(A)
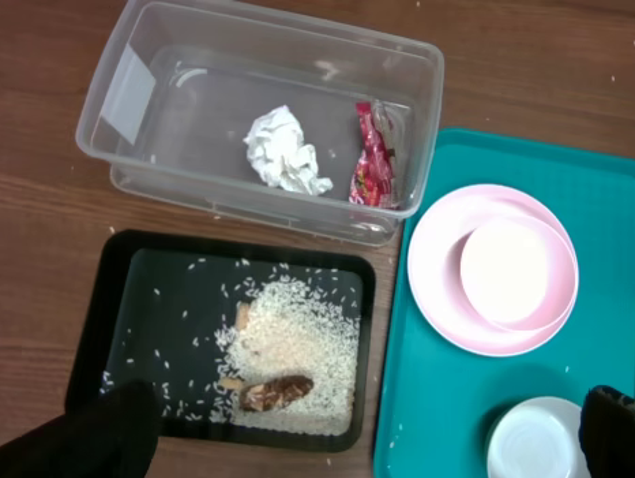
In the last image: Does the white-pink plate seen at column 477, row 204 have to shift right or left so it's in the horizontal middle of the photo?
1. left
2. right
1. left
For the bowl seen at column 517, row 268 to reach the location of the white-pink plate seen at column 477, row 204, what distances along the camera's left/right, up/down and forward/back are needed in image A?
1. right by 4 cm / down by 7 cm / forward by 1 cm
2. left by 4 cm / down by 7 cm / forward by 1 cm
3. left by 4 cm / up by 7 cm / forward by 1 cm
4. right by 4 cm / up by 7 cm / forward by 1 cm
3. left by 4 cm / up by 7 cm / forward by 1 cm
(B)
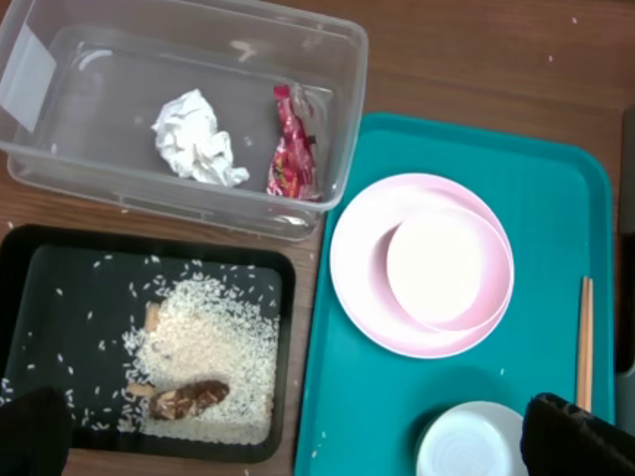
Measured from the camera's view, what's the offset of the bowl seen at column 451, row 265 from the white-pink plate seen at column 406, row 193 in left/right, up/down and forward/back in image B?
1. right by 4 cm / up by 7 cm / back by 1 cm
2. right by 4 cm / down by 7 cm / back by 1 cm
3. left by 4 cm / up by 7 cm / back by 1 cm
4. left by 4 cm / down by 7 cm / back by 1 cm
2. right by 4 cm / down by 7 cm / back by 1 cm
